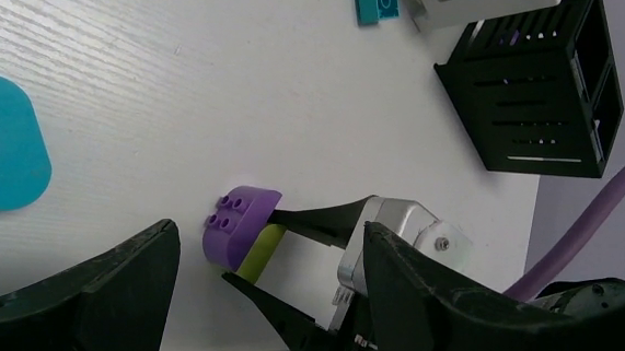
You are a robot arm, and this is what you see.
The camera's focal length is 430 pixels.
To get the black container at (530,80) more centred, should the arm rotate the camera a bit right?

yes

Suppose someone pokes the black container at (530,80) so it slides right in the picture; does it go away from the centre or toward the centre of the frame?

away from the centre

